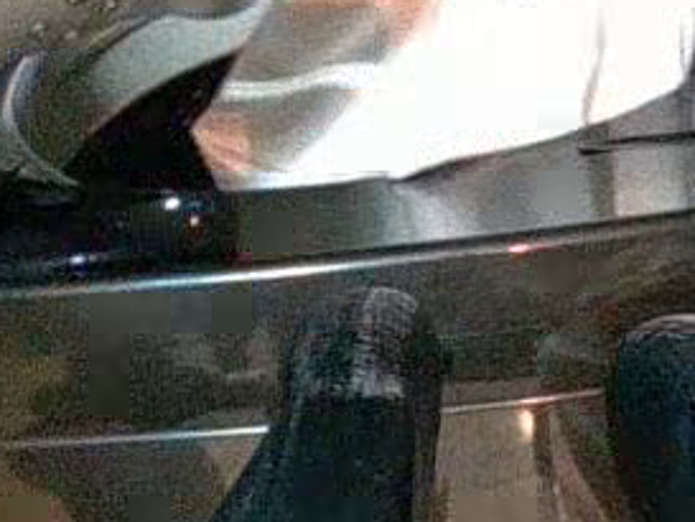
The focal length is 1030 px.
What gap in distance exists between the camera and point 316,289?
0.288 metres

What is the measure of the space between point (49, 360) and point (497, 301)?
13.1 cm

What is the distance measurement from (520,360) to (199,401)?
0.317 feet

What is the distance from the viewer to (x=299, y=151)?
14.48 inches

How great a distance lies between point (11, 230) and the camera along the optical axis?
1.072 feet

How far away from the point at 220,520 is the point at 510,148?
0.962 feet

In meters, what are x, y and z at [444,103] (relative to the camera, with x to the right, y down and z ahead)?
(0.034, -0.054, 0.356)

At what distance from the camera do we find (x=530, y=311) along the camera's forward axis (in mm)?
289

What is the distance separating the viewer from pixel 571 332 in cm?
29.2

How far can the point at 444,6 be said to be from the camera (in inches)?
13.86

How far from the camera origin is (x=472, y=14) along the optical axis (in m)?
0.353

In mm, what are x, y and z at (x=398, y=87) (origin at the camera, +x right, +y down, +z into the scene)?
(18, -60, 357)

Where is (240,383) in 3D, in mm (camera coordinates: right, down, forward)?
(-31, 36, 309)

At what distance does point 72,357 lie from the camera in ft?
1.007

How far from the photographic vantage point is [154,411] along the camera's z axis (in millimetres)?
317
